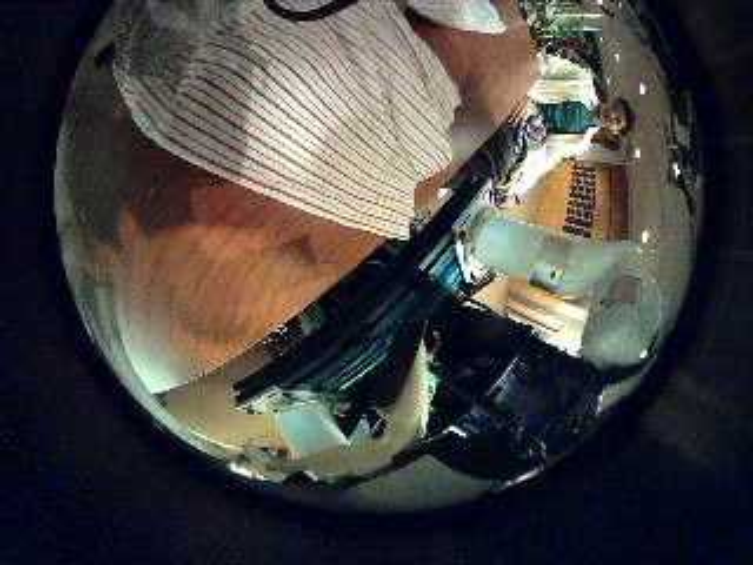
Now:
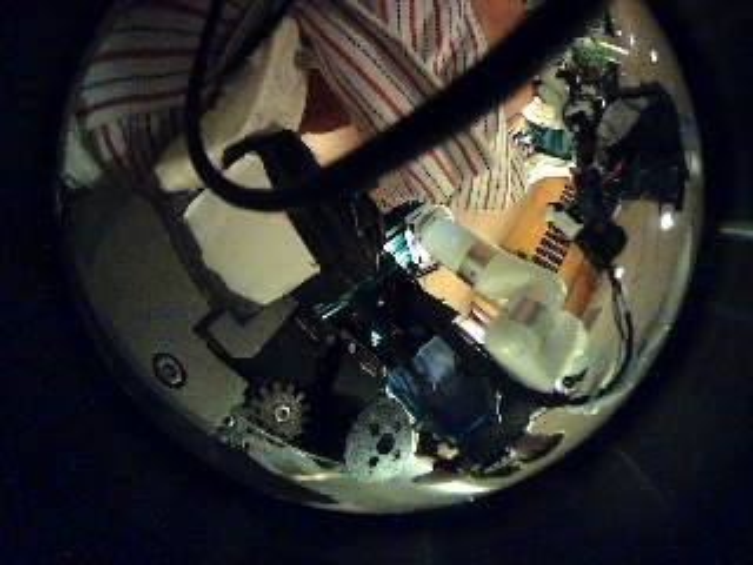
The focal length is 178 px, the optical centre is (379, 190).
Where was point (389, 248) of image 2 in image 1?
[437, 270]
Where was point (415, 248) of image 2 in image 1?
[466, 262]
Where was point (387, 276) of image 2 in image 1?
[438, 308]
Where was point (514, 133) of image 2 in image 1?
[526, 117]
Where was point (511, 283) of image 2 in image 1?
[596, 269]
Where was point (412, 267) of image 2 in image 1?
[465, 286]
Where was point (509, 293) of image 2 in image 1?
[596, 280]
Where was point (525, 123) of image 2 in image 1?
[534, 105]
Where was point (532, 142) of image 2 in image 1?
[544, 124]
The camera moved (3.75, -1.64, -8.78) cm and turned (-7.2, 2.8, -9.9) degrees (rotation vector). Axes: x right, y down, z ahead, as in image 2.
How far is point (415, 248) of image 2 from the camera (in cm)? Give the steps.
Same point in image 1: (466, 262)
Lens distortion: too large to triangulate
Depth: about 39.6 cm
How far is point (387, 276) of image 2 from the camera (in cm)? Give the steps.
Same point in image 1: (438, 308)
Lens distortion: too large to triangulate
Depth: about 40.0 cm
